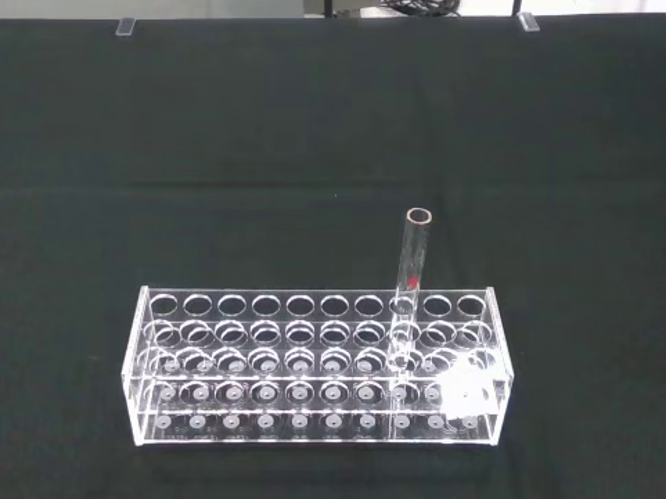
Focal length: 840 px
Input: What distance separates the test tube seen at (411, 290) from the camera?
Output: 22.5 in or so.
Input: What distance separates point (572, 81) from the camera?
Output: 37.4 in or so.
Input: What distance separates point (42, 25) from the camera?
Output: 39.9 in or so.
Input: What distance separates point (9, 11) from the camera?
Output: 61.7 in or so.
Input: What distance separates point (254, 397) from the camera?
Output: 23.0 in or so.
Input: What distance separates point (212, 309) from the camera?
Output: 24.0 in or so.
